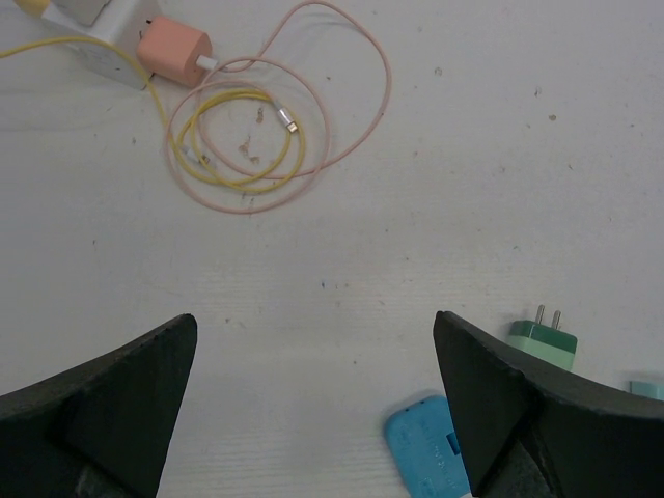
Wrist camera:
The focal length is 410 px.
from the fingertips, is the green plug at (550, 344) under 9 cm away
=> No.
